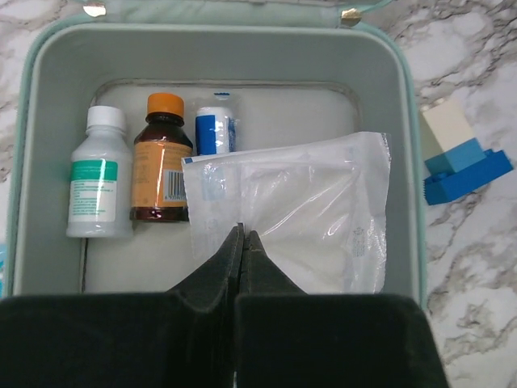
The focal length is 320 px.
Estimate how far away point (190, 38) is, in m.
0.220
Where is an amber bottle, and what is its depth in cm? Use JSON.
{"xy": [158, 200], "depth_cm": 22.5}
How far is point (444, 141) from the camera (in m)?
0.261
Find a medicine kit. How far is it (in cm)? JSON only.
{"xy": [315, 74], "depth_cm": 26.9}
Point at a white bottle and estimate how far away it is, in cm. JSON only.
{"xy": [99, 209], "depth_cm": 22.2}
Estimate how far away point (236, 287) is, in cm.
8.3
